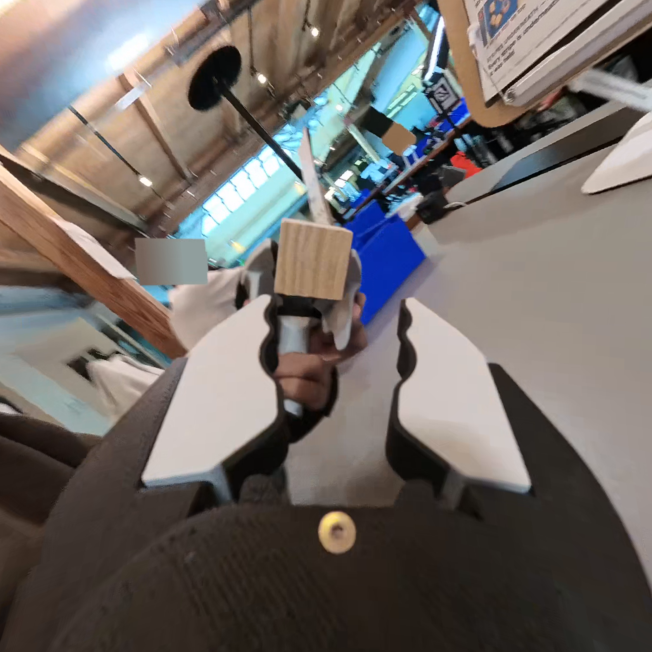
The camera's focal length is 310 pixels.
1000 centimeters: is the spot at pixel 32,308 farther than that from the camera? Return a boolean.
false

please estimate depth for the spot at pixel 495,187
59.1 centimeters

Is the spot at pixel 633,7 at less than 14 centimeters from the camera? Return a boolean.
false

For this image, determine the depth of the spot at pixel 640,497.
13.3 centimeters

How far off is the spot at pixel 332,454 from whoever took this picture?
34.8 centimeters

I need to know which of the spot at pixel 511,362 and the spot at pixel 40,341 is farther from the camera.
the spot at pixel 40,341

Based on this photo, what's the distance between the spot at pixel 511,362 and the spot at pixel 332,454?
20.8 centimeters

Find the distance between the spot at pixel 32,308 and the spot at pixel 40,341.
80.5 centimeters

